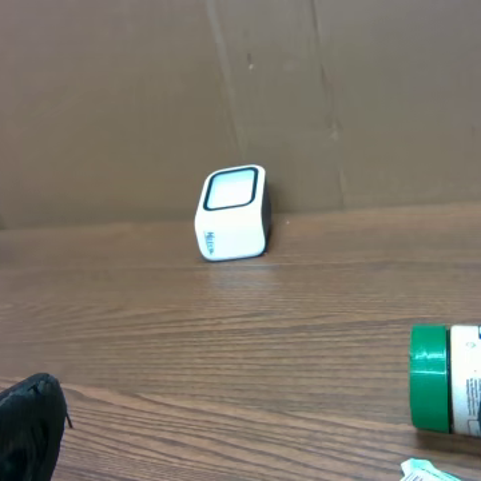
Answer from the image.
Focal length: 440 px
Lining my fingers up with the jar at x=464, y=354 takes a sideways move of 11.1 cm right.
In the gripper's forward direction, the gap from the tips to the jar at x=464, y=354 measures 13.4 cm.
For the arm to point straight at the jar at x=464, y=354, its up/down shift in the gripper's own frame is 9.8 cm down.
